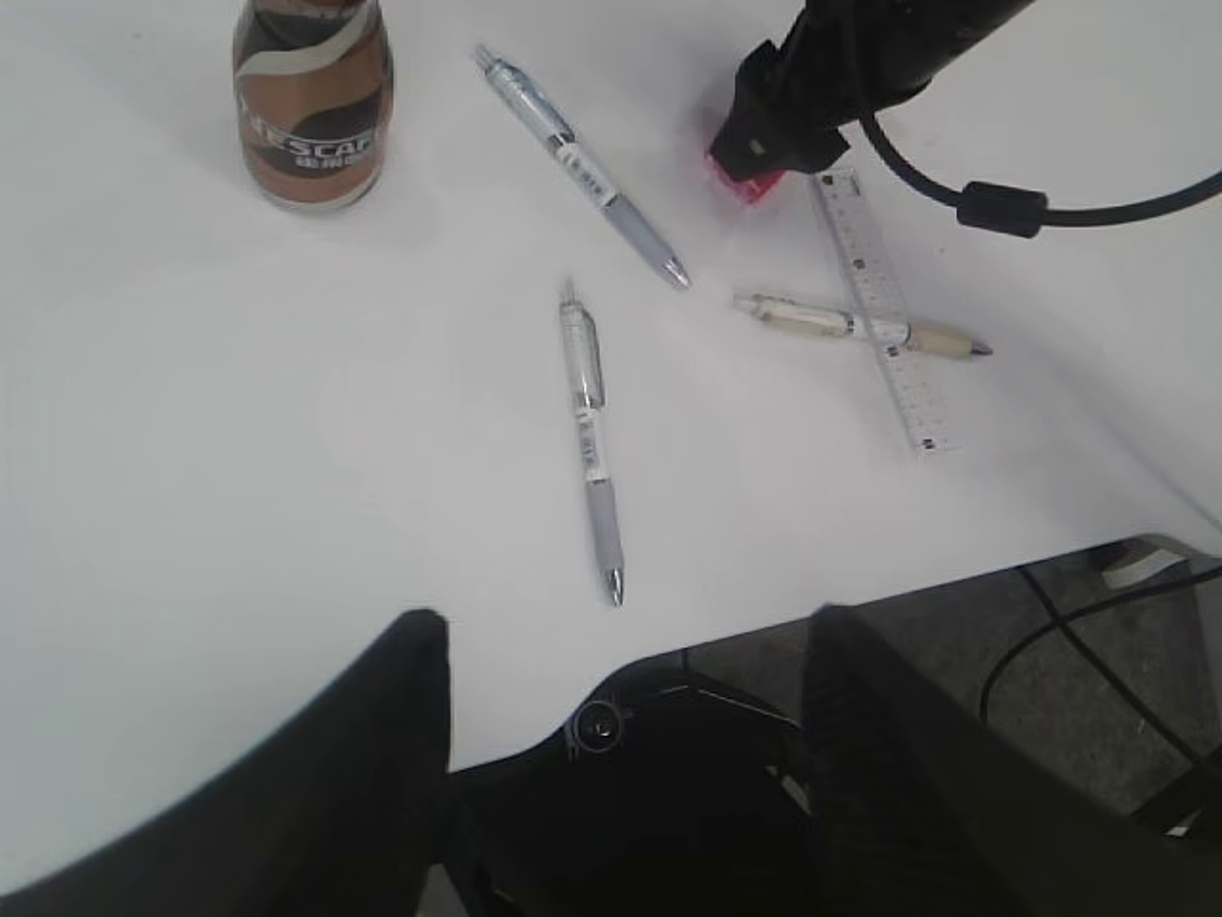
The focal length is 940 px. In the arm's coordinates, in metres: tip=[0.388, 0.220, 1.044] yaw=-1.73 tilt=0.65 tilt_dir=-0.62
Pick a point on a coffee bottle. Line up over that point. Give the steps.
Coffee bottle: pixel (312, 58)
Going straight down, the gripper lands at: (397, 635)
Gap right in the image ≈ -0.048 m
Gap up in the image ≈ 0.186 m
Image right, in the arm's axes = (cos(yaw), sin(yaw)) = (cos(-1.73), sin(-1.73)) = (-0.159, -0.987)
Image up, in the arm's axes = (-sin(yaw), cos(yaw)) = (0.987, -0.159)
Move = gap right × image right + gap up × image up = -0.048 × (-0.159, -0.987) + 0.186 × (0.987, -0.159) = (0.191, 0.018) m
New position = tip + move = (0.388, 0.220) + (0.191, 0.018) = (0.579, 0.238) m
Length of the move = √(0.191² + 0.018²) = 0.192 m
Lined up before moving (within 0.02 m)? 0.192 ≥ 0.02, so no
